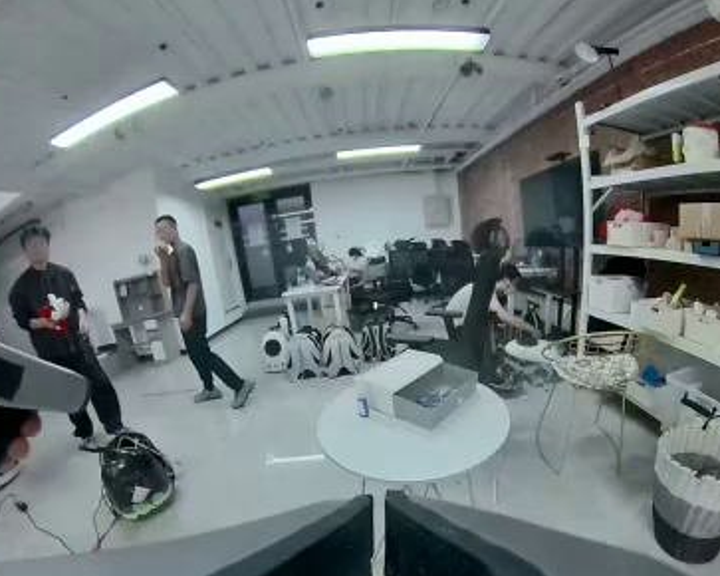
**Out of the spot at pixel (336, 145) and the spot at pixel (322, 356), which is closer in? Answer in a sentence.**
The spot at pixel (322, 356) is closest.

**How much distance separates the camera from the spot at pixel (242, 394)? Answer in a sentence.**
It's 2.28m away.

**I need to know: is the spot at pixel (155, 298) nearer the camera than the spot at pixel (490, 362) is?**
nope

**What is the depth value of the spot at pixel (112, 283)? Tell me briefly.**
Somewhere near 3.74m.

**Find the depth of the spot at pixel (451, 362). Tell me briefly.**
Roughly 1.34m.

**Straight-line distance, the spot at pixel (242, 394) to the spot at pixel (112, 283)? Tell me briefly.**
approx 3.15m

